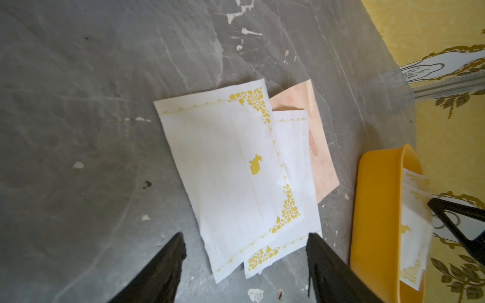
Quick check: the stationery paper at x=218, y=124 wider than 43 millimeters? Yes.
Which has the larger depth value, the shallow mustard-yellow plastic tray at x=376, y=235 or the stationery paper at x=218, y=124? The shallow mustard-yellow plastic tray.
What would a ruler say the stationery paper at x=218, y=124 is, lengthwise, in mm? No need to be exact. ~142 millimeters.
